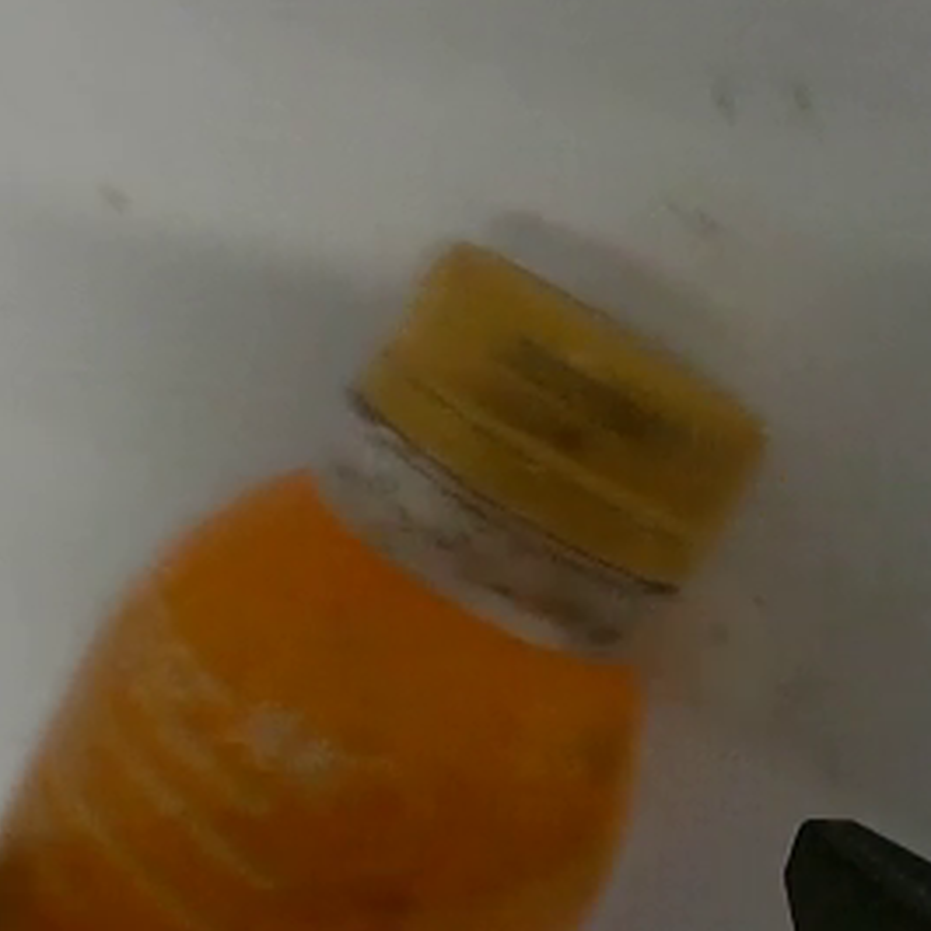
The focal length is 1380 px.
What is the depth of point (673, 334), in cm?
15.9
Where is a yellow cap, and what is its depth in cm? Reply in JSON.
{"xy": [509, 379], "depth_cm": 13.2}
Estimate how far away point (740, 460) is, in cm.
14.4
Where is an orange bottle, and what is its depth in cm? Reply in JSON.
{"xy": [316, 817], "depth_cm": 13.3}
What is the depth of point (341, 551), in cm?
13.8
